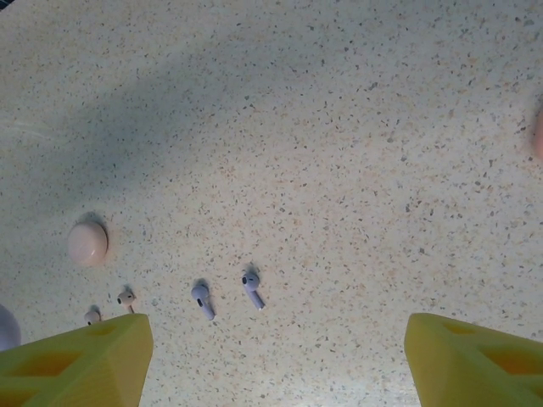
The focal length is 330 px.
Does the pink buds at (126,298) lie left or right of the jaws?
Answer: left
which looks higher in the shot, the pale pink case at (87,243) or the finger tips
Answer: the pale pink case at (87,243)
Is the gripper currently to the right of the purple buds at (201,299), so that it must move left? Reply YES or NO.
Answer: YES
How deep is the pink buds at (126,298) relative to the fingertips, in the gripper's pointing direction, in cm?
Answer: 19.2 cm
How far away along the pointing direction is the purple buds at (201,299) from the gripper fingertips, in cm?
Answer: 16.0 cm
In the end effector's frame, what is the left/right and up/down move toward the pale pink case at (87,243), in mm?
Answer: left by 197 mm and down by 117 mm
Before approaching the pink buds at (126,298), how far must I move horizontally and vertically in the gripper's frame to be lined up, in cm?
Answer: left by 15.1 cm and down by 16.0 cm
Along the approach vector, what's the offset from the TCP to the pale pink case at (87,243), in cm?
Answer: 22.6 cm
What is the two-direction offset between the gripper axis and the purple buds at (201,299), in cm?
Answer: left by 6.6 cm and down by 13.3 cm
